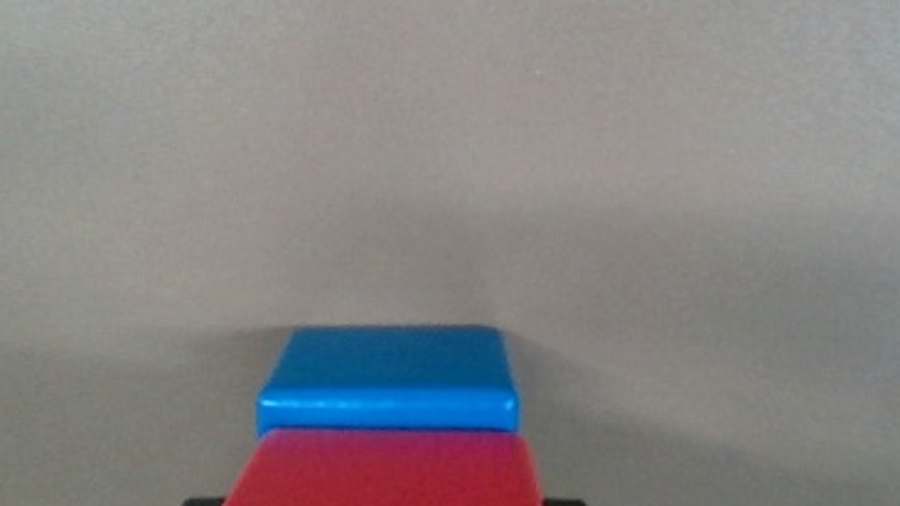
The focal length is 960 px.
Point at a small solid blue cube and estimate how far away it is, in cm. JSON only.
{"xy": [340, 377], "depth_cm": 18.4}
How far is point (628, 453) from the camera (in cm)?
22.6
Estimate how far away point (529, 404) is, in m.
0.22
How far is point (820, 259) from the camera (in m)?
0.22
